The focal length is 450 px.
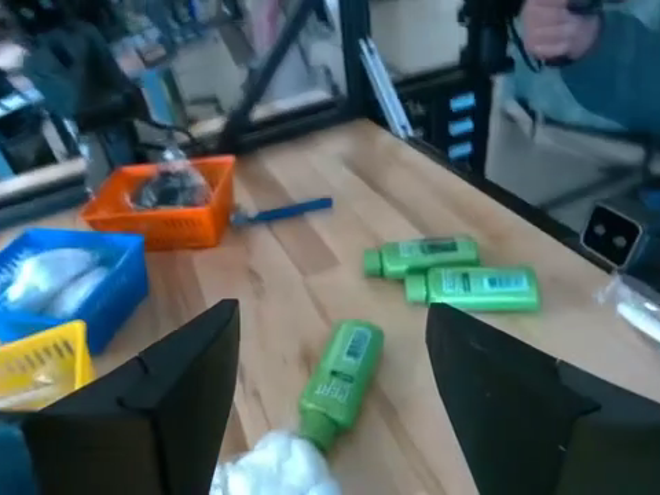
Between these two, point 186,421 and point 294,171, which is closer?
point 186,421

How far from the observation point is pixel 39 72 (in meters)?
0.371

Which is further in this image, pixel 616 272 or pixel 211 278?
pixel 211 278

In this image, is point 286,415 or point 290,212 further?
point 290,212

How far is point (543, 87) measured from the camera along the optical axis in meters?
2.409

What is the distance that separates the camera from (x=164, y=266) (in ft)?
1.525

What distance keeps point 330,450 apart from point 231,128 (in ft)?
1.645

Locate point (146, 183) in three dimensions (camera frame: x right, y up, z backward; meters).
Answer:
(-0.214, 0.074, -0.505)

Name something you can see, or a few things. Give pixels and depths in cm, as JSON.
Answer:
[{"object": "packet", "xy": [278, 468], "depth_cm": 25.3}, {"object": "single tube", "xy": [340, 378], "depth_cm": 29.8}]

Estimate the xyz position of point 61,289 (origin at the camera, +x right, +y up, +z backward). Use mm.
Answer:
(-235, -37, -371)

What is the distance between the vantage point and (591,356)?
0.320 m

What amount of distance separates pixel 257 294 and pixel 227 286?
37mm

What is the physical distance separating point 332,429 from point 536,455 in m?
0.233

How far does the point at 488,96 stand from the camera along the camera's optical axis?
0.785 metres

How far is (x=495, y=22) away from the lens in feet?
2.384

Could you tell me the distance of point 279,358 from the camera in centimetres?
35.0

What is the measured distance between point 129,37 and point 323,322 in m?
0.327

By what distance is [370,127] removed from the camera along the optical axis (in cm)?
68.4
